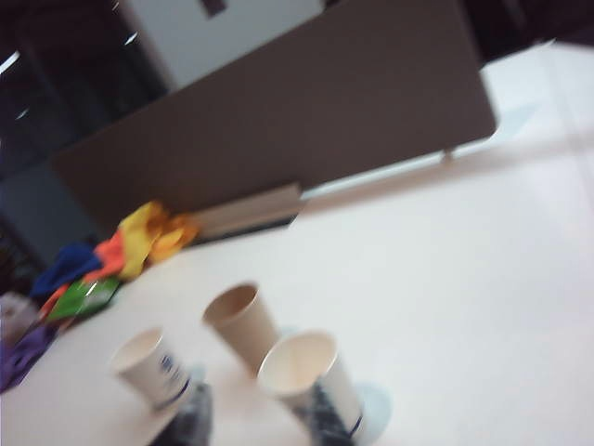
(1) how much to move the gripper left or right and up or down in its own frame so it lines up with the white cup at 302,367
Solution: 0.5 cm right; 23.4 cm down.
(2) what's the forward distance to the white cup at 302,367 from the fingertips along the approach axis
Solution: Approx. 19.8 cm.
